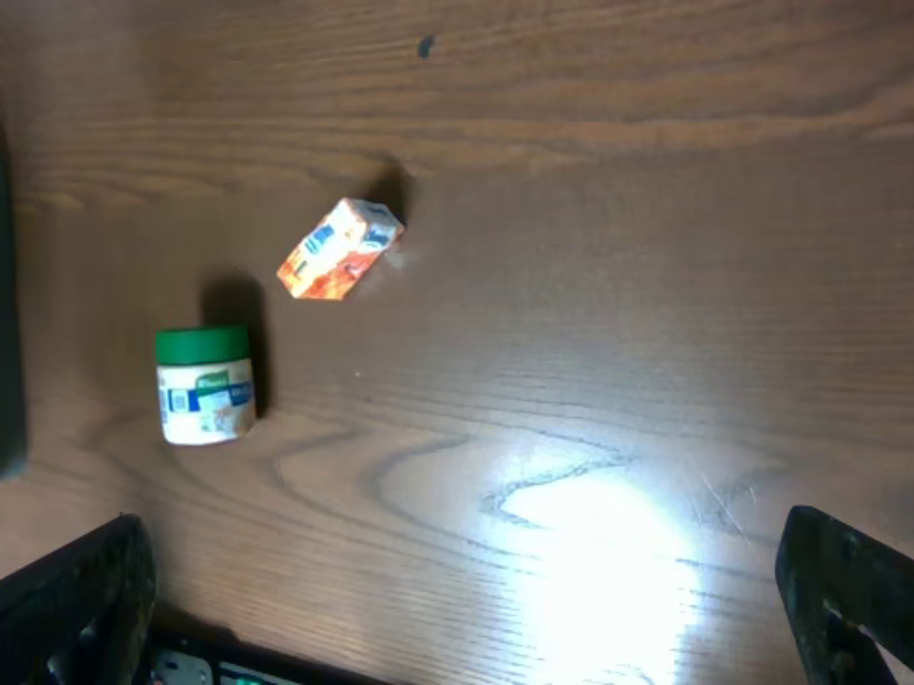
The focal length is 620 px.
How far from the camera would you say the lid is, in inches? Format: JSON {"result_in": 17.4}
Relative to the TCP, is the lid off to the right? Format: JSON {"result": false}
